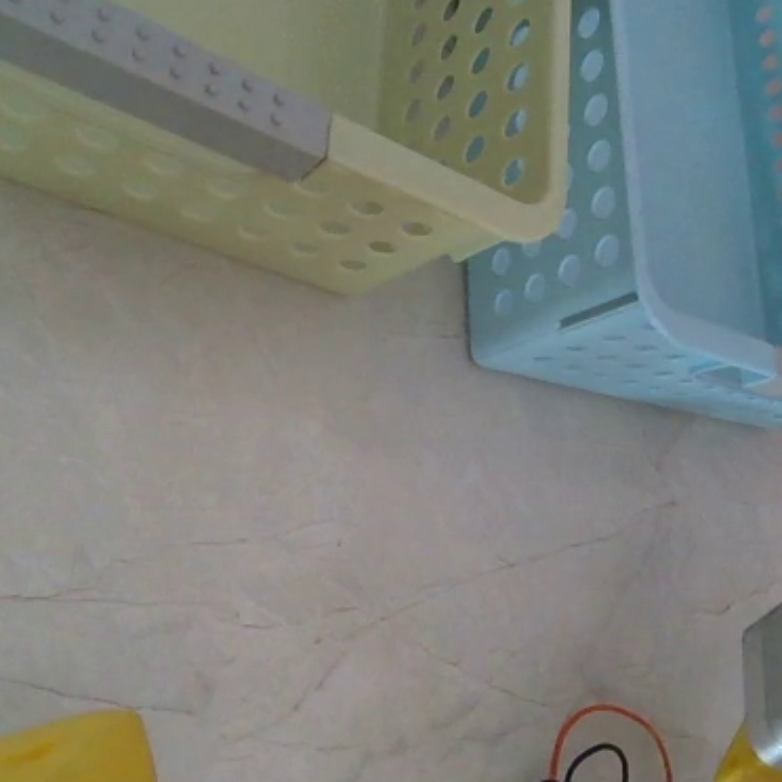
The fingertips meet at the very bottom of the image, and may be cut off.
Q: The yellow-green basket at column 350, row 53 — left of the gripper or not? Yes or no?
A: yes
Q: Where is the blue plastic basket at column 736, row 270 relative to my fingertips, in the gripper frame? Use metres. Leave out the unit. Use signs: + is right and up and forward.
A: (+0.128, -0.030, +0.331)
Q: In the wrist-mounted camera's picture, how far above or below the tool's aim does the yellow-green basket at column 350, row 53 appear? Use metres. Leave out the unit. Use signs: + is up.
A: +0.068
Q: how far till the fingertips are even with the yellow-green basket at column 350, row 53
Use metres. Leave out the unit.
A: 0.230
